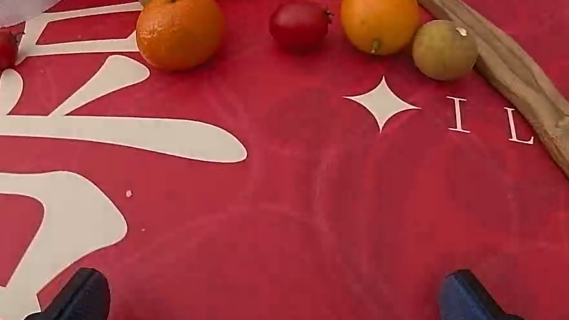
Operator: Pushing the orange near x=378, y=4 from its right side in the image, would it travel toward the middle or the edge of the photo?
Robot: the middle
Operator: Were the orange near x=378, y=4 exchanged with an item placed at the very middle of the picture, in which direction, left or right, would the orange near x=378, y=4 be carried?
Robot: left
